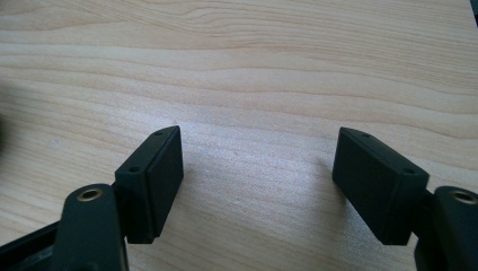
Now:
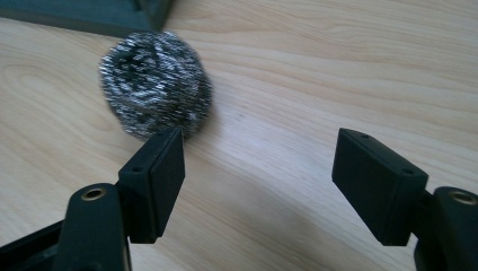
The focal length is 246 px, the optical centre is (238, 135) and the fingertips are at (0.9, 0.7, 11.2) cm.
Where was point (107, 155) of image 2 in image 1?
out of view
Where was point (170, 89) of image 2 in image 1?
out of view
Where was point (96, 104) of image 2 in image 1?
out of view
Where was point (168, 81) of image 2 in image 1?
out of view
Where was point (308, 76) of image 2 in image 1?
[154, 74]
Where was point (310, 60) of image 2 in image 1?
[160, 54]
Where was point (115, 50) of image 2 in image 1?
out of view
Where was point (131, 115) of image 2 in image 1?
out of view
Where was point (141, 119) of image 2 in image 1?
out of view
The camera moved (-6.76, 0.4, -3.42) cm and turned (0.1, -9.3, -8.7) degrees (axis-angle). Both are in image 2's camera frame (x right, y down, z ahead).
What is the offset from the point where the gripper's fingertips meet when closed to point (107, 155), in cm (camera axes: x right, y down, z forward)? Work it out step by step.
In image 1: out of view, so can't triangulate
Depth by eye ≈ 15.5 cm
Right of the camera = (x - centre x) · depth / focal length = (107 - 238) · 15.5 / 246 = -8.3 cm
Down from the camera = (y - centre y) · depth / focal length = (155 - 135) · 15.5 / 246 = 1.3 cm
Offset = (right, down, depth) - fingertips = (-8.3, 1.3, 15.5) - (0.9, 0.7, 11.2) = (-9.2, 0.6, 4.3) cm
Would the fingertips close on that exact spot? no
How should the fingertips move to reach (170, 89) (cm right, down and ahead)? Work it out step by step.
In image 1: out of view, so can't triangulate
Depth by eye ≈ 11.9 cm
Right of the camera = (x - centre x) · depth / focal length = (170 - 238) · 11.9 / 246 = -3.3 cm
Down from the camera = (y - centre y) · depth / focal length = (89 - 135) · 11.9 / 246 = -2.2 cm
Offset = (right, down, depth) - fingertips = (-3.3, -2.2, 11.9) - (0.9, 0.7, 11.2) = (-4.2, -2.9, 0.7) cm
Would the fingertips close on that exact spot? no
